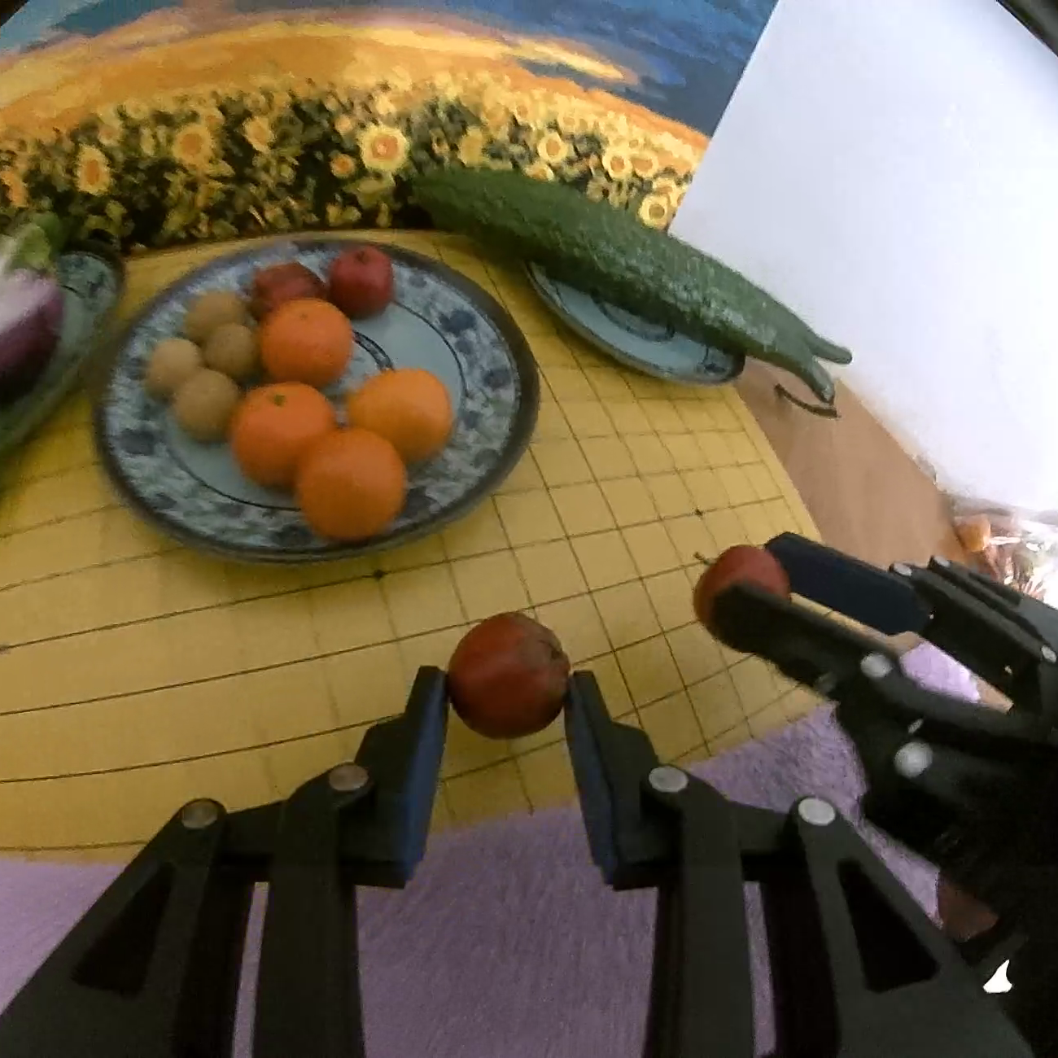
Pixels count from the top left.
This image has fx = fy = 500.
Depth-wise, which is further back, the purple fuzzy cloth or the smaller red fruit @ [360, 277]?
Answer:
The smaller red fruit.
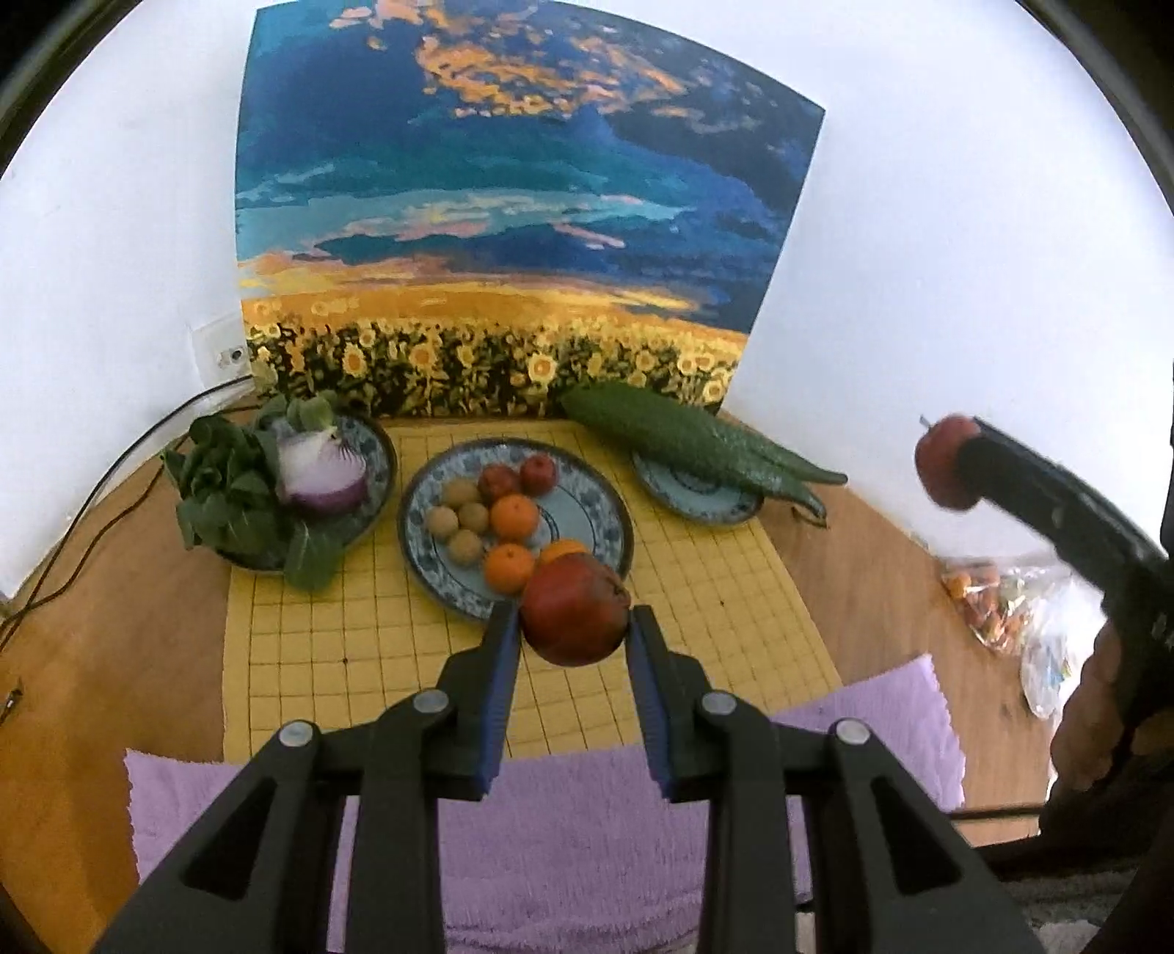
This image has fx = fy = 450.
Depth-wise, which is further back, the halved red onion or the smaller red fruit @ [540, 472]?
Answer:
The smaller red fruit.
